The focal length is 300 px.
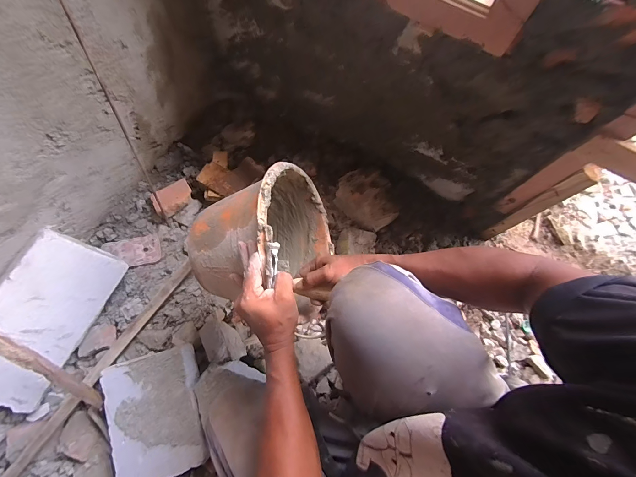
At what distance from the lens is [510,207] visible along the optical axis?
0.741m

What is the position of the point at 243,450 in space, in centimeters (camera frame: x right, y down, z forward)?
(-12.3, 35.0, 49.4)

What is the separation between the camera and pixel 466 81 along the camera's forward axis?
0.553 meters

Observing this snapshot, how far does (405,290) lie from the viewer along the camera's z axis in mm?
336

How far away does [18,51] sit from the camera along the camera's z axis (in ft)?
1.640

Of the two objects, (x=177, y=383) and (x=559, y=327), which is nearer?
(x=559, y=327)

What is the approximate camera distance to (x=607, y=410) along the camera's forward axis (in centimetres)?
20.2

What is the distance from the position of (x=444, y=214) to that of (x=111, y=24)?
902 millimetres

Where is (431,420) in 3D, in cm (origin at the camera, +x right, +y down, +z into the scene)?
(11.5, 18.6, 30.5)

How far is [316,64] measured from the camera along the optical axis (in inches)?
27.99

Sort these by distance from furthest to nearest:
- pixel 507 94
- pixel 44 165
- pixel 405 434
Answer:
pixel 44 165, pixel 507 94, pixel 405 434

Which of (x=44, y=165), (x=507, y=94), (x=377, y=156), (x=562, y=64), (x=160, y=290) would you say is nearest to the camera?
(x=562, y=64)

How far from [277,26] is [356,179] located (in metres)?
0.415

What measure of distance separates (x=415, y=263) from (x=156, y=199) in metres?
0.703

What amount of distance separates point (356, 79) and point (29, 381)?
1.001 meters

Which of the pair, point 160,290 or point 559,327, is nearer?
point 559,327

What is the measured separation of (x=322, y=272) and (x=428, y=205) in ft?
1.717

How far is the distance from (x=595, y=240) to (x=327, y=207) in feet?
2.639

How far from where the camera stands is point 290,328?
41.1cm

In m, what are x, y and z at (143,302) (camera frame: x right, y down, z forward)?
(-0.458, 0.168, 0.783)

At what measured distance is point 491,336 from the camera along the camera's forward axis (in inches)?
30.74

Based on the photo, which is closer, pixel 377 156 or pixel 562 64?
pixel 562 64

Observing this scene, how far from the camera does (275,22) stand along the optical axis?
0.670 m
